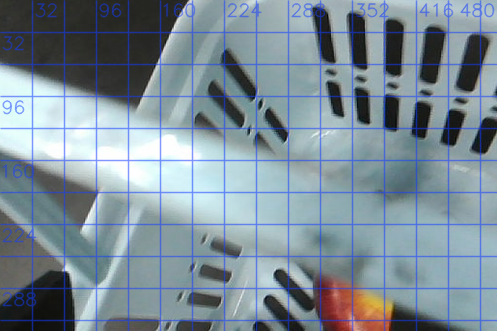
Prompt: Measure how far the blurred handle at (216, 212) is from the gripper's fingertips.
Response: My estimate: 5 centimeters.

